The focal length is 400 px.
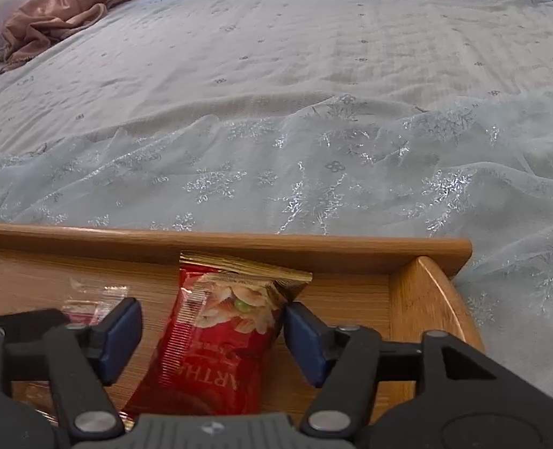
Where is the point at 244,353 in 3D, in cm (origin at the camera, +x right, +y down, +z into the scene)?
(-1.1, 4.7, 14.2)

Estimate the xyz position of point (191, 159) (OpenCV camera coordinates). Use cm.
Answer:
(-6.7, -5.2, 30.8)

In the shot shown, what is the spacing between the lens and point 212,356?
139 millimetres

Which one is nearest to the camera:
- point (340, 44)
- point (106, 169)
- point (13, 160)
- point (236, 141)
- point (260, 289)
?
point (260, 289)

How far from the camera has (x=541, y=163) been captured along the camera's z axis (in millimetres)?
238

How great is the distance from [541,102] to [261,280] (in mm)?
382

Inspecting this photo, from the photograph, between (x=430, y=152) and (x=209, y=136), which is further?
(x=209, y=136)

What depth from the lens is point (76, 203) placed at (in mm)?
277

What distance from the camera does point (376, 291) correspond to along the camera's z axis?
0.192m

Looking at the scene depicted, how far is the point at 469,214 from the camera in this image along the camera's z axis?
0.692 feet

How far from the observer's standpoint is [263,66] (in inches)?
18.27

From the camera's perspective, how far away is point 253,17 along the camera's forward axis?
2.235 feet

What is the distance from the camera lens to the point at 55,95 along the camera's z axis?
51.2 cm

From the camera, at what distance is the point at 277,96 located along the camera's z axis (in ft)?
1.173

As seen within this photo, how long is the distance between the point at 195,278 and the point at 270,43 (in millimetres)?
484

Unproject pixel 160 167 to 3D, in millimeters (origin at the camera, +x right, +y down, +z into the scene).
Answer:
(-90, -44, 303)

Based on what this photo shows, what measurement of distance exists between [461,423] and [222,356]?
9.9 cm

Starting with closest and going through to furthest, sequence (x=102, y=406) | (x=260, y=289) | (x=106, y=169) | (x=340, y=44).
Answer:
1. (x=102, y=406)
2. (x=260, y=289)
3. (x=106, y=169)
4. (x=340, y=44)

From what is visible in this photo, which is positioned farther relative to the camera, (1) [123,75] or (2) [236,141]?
(1) [123,75]

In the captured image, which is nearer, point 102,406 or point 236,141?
point 102,406

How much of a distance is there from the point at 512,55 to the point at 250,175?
1.470ft

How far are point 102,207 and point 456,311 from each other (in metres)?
0.241

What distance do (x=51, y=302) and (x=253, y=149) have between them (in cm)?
18.6
